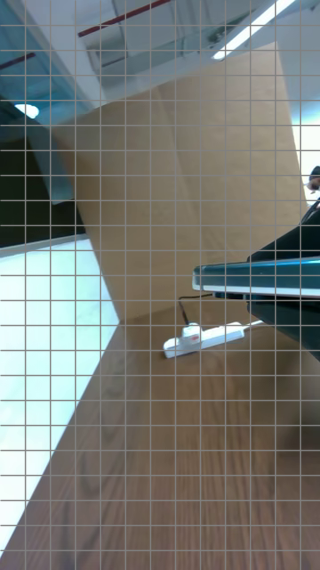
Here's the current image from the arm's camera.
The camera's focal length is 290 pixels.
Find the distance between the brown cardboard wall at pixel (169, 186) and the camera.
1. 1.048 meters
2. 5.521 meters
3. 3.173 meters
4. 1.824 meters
1

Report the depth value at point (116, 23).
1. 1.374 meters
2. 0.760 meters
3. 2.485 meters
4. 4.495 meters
3

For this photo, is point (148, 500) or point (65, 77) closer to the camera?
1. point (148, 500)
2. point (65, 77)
1

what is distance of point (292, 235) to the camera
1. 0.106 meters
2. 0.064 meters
2

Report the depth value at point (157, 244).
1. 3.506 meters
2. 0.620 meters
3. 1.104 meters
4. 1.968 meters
3

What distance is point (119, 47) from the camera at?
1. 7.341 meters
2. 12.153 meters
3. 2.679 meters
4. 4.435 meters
3

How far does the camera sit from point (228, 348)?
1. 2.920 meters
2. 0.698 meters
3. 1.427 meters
2

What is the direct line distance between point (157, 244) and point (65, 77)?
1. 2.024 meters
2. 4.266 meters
1

